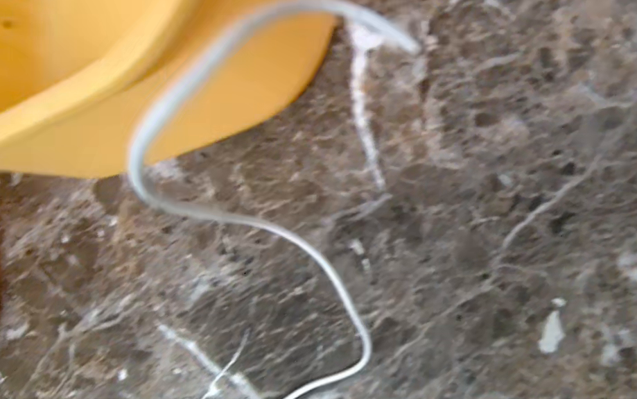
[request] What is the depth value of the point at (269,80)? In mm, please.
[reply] 149 mm
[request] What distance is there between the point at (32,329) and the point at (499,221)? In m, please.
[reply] 0.212 m
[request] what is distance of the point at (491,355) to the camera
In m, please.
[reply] 0.125 m
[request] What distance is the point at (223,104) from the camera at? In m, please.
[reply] 0.151 m
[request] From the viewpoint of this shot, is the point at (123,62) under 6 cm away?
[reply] no
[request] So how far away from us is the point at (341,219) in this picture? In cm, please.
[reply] 15.8 cm
